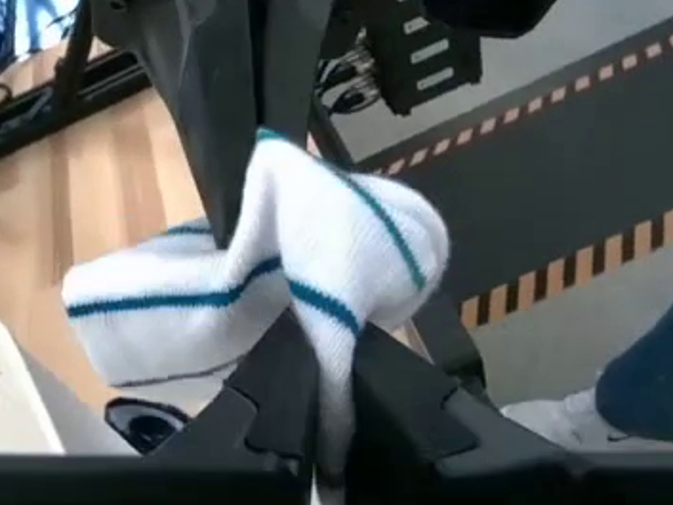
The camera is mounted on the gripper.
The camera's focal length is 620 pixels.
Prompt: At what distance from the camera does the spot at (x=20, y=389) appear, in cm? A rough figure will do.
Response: Looks like 19 centimeters.

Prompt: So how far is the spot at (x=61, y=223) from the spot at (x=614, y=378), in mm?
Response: Approximately 817 millimeters.

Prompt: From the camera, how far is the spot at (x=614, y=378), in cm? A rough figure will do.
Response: Somewhere near 97 centimeters.

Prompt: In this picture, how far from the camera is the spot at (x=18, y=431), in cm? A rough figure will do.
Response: It's roughly 20 centimeters from the lens.

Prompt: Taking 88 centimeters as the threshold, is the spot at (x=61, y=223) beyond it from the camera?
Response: no

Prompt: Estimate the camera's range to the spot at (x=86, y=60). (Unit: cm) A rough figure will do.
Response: 59 centimeters from the camera.

